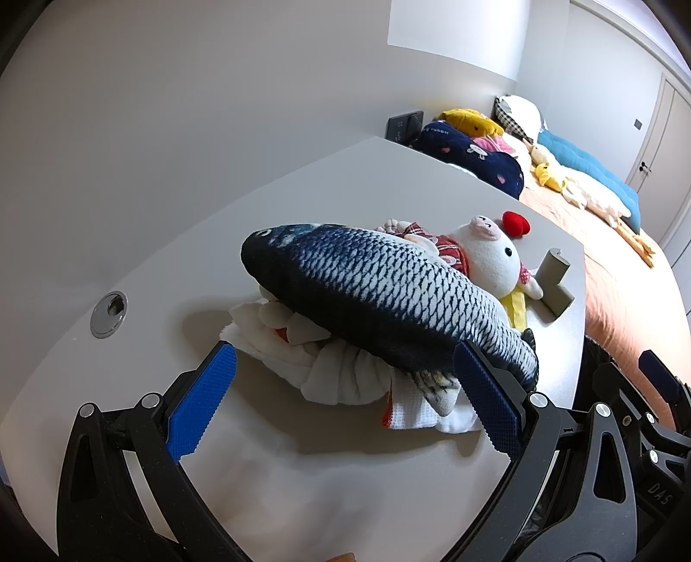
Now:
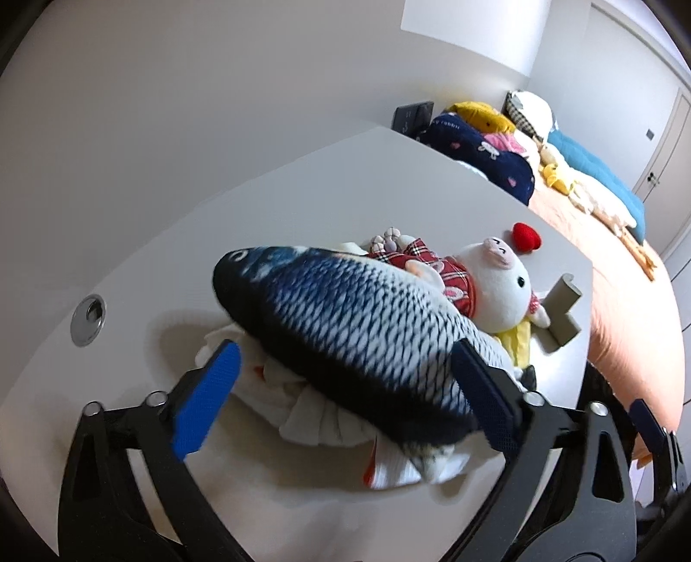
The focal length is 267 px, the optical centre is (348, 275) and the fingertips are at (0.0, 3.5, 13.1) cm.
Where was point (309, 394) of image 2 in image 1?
[328, 351]
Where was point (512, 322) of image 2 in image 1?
[505, 288]
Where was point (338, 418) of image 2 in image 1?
[355, 372]
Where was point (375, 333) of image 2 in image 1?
[383, 275]
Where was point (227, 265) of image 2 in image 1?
[255, 239]
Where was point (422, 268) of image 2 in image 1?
[418, 239]
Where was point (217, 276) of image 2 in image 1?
[245, 249]
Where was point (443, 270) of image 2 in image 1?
[437, 243]
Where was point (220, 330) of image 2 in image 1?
[244, 304]
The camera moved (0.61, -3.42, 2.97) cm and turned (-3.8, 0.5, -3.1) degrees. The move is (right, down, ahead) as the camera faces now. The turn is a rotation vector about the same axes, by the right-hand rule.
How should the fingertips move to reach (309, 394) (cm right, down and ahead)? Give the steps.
In image 1: (328, 351)
Lens distortion: too large to triangulate
Estimated depth ≈ 15.1 cm
Right of the camera ≈ -2.4 cm
Down from the camera ≈ 7.3 cm
Offset = (right, down, depth) − fingertips = (-2.4, 7.3, 15.1) − (0.0, 3.5, 13.1) = (-2.4, 3.8, 2.0) cm
Between the fingers? no
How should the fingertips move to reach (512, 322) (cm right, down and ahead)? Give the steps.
In image 1: (505, 288)
Lens distortion: too large to triangulate
Estimated depth ≈ 19.6 cm
Right of the camera ≈ 14.1 cm
Down from the camera ≈ 4.0 cm
Offset = (right, down, depth) − fingertips = (14.1, 4.0, 19.6) − (0.0, 3.5, 13.1) = (14.1, 0.5, 6.5) cm
Between the fingers? no
